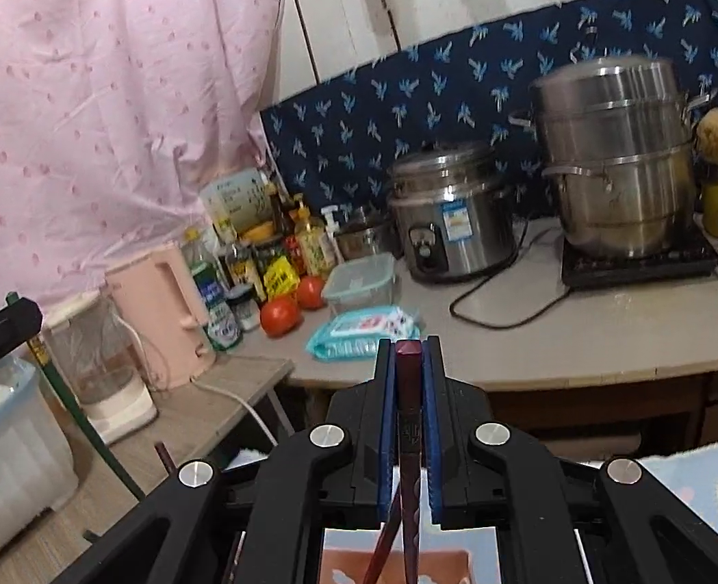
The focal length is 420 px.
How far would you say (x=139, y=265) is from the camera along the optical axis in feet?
2.184

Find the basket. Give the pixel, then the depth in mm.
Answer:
[395,582], 233 mm

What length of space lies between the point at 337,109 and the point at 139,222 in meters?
0.610

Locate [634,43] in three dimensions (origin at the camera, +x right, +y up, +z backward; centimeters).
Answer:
(60.2, 54.4, -67.2)

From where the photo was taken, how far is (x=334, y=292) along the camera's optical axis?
835 millimetres

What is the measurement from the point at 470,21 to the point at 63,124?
1.019m

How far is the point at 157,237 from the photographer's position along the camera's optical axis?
0.941 meters

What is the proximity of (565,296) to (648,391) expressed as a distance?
0.219m

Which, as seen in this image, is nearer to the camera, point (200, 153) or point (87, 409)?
point (87, 409)

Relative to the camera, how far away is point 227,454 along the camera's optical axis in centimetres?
59.2

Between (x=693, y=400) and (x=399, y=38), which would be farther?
(x=399, y=38)

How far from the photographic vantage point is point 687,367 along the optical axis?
402mm

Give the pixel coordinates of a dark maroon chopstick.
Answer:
(408, 472)

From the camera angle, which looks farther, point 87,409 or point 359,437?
point 87,409

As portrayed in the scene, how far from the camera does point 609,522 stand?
5.2cm

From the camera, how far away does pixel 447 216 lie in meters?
0.785

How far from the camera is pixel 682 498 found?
0.276 metres

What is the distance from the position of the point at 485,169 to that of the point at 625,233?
1.038 feet

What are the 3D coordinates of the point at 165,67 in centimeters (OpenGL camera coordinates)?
(-52.8, 56.3, -91.5)
